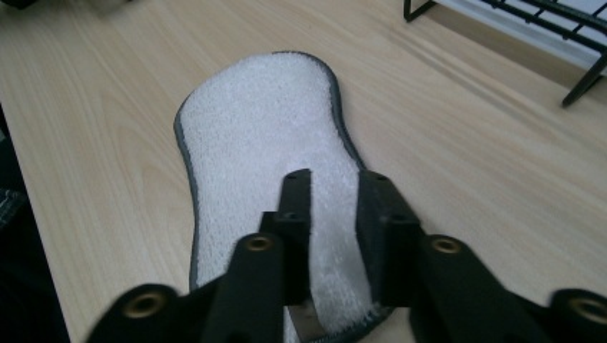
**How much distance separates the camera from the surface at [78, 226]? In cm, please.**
17.8 cm.

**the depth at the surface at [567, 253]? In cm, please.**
12.7 cm.

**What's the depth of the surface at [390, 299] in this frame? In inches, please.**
2.9 in.

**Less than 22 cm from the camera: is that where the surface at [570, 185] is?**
Yes.

